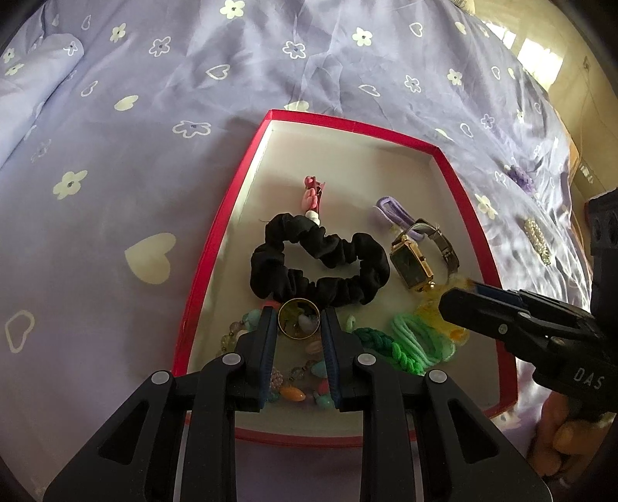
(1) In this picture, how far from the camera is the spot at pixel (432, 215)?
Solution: approx. 20.4 cm
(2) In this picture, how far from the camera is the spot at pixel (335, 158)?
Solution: approx. 22.9 cm
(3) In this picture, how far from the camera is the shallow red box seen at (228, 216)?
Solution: approx. 15.3 cm
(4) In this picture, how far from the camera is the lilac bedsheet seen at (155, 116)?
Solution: approx. 20.9 cm
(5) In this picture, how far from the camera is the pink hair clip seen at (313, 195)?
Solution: approx. 17.8 cm
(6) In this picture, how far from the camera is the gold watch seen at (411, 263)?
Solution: approx. 14.7 cm
